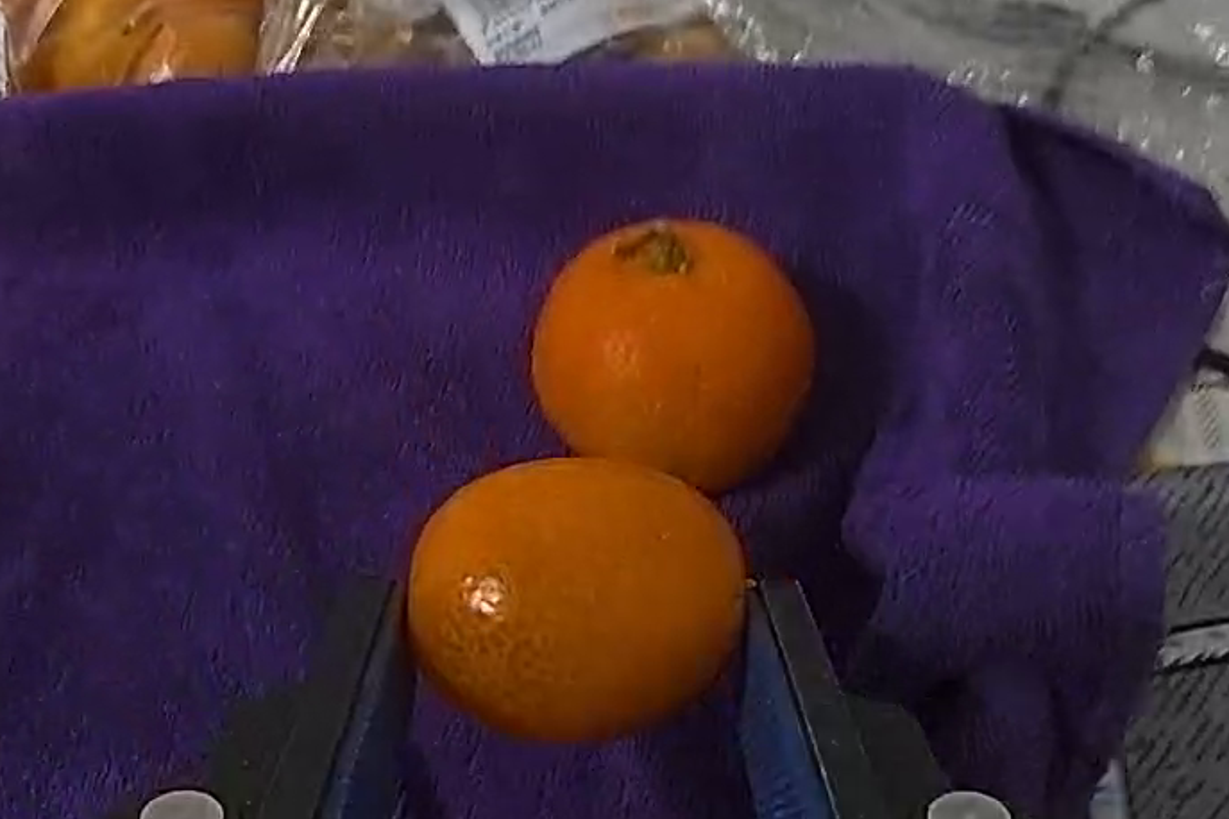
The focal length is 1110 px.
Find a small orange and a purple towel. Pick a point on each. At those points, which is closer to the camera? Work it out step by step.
Small orange: pixel (666, 344), depth ≈ 15.3 cm
Purple towel: pixel (110, 376), depth ≈ 20.8 cm
Comparison: 15.3 < 20.8
Closer to the camera: small orange
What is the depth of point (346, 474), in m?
0.182
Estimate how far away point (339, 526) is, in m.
0.175
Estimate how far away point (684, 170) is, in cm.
19.3
